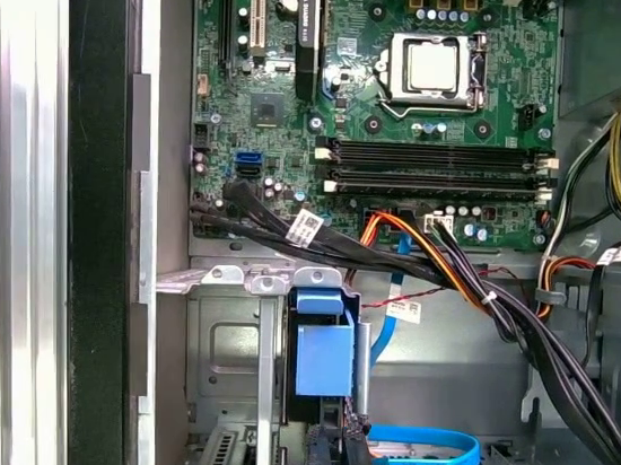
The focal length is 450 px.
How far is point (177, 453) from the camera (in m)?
0.275
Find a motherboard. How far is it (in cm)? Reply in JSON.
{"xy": [355, 105], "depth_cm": 29.8}
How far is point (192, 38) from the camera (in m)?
0.294
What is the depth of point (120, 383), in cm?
14.5
